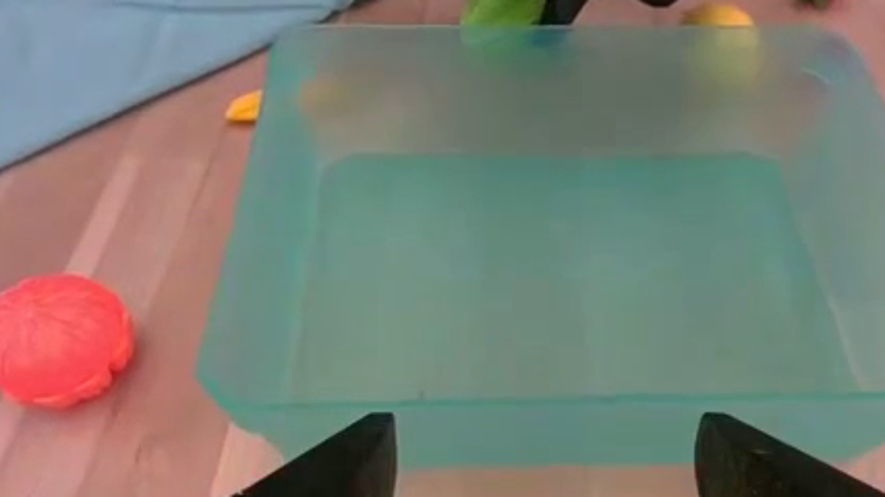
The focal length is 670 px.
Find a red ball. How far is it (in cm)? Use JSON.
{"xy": [56, 322], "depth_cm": 24.3}
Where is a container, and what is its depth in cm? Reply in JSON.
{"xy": [591, 237], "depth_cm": 31.4}
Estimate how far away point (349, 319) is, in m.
0.284
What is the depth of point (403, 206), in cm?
32.2
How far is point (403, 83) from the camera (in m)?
0.314
